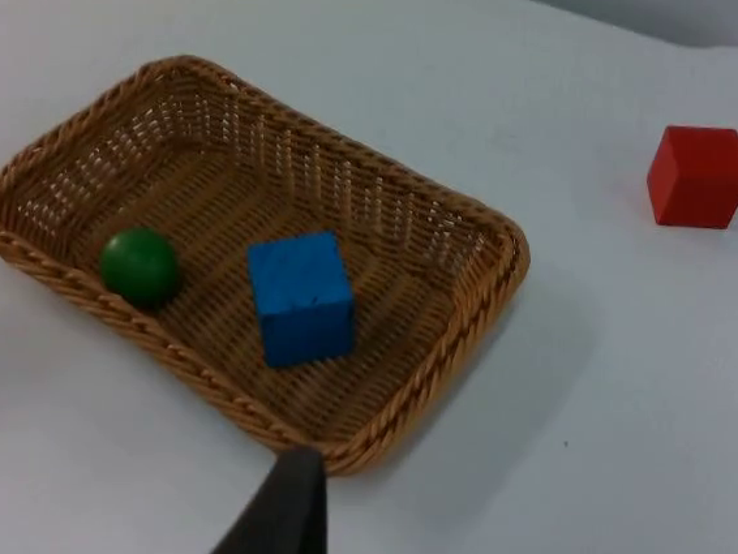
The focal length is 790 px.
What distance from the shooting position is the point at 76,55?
25.93 inches

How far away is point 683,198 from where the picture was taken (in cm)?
54.0

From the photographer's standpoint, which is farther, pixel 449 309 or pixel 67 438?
pixel 449 309

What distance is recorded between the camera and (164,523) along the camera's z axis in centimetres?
39.8

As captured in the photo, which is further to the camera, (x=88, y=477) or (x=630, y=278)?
(x=630, y=278)

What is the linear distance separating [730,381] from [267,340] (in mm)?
273

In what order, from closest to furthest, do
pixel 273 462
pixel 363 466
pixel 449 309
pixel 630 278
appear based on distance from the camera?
pixel 363 466, pixel 273 462, pixel 449 309, pixel 630 278

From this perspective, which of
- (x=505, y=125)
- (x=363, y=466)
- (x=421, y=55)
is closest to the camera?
(x=363, y=466)

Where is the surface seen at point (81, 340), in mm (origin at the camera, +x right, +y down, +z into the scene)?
(-170, 38, 470)

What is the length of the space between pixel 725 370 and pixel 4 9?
642 mm

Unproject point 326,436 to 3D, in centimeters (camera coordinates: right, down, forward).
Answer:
(-2.3, 8.5, 42.1)

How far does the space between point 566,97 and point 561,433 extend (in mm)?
320

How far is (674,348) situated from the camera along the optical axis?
488mm

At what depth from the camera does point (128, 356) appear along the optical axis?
1.524 feet

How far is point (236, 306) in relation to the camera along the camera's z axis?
1.568 ft

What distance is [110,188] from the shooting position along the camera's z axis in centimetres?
52.7

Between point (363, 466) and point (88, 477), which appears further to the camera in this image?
point (88, 477)

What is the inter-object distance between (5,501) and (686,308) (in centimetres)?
41.1

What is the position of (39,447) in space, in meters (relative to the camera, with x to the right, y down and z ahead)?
(-0.175, 0.091, 0.423)

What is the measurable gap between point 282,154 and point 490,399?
21.0 centimetres

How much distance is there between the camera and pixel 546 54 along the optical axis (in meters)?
0.70

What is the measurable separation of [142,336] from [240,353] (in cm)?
6.3

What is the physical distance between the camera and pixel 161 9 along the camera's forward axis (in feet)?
2.33
